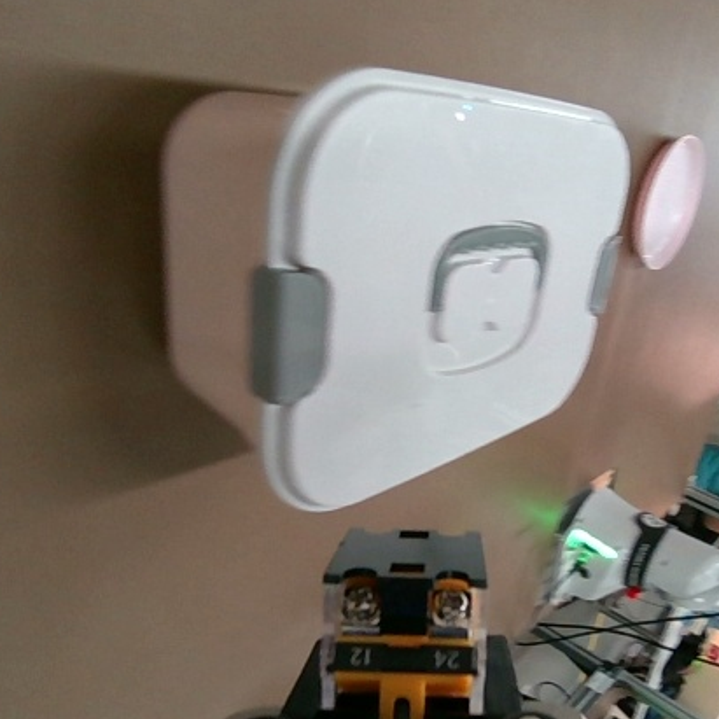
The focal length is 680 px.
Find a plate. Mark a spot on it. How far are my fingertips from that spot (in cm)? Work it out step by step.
Where the fingertips would meet: at (413, 674), depth ≈ 16.4 cm
Plate: at (669, 196), depth ≈ 91.0 cm
Forward = object depth - fingertip depth = 91.0 - 16.4 = 74.6 cm
Right of the fingertips ≈ 29.8 cm
Down from the fingertips ≈ -36.1 cm
Straight-line distance = sqrt(forward^2 + right^2 + down^2) = sqrt(74.6^2 + 29.8^2 + (-36.1)^2) = 88.1 cm
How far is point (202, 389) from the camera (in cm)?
39.8
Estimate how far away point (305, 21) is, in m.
0.424
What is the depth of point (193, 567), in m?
0.524
